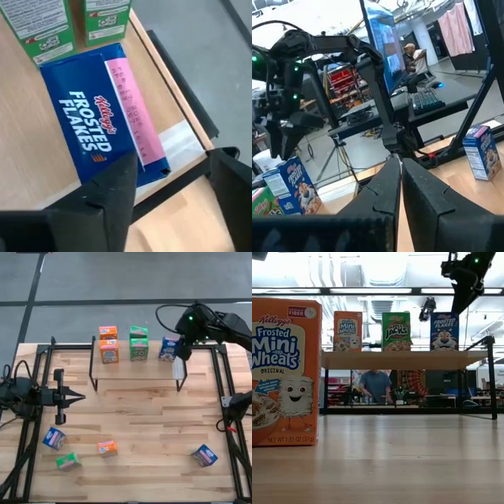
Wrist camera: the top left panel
Operator: Could you tell me the side and height adjustment to line the gripper up with the blue box @ (103, 133) in cm?
Robot: Move 3.7 centimetres to the left and 1.3 centimetres up to align with the blue box @ (103, 133).
Operator: Forward gap along the tool axis between gripper tips and the white strip @ (179, 140) in cm?
Robot: That'd be 12.9 centimetres.
